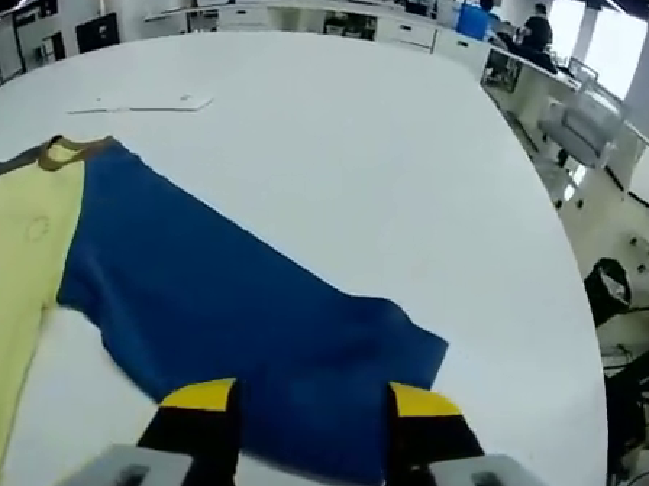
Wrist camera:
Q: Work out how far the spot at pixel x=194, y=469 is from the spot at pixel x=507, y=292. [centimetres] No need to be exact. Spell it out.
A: twenty-two centimetres
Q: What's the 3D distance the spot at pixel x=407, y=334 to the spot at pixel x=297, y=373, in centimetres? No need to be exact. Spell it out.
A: six centimetres
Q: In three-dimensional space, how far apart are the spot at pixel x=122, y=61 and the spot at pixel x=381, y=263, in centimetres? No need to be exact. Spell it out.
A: eighty-seven centimetres
